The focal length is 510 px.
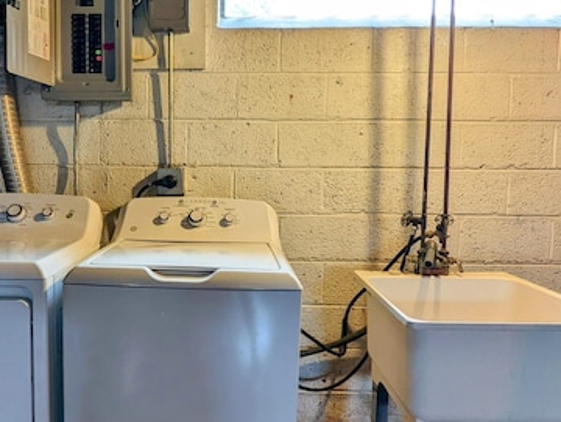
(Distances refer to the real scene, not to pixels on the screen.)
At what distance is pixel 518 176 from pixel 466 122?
29 centimetres

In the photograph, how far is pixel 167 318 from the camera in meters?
1.19

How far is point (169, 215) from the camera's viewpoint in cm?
174

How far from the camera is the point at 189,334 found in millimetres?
1198

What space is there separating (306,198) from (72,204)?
2.87 ft

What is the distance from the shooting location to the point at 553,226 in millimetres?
2089

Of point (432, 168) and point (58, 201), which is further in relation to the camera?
point (432, 168)

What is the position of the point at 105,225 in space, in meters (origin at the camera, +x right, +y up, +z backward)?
(-0.69, -0.06, -1.93)

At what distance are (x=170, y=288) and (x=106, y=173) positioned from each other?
93cm

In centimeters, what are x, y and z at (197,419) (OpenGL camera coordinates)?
(-20, -51, -122)

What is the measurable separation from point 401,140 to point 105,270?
1.27m

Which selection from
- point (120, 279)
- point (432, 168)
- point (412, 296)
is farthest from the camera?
point (432, 168)

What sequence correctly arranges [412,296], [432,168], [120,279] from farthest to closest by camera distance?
[432,168] > [412,296] > [120,279]

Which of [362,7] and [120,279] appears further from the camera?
[362,7]

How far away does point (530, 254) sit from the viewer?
2.09m

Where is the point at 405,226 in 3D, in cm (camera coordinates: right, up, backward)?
(47, -6, -204)

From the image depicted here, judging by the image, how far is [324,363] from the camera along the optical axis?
6.80 feet

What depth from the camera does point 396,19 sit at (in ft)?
6.79

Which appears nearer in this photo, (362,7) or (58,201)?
(58,201)

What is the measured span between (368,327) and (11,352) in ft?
3.46

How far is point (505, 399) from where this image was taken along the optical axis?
123 centimetres

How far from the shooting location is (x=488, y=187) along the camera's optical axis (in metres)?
2.06

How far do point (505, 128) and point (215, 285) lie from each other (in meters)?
1.39
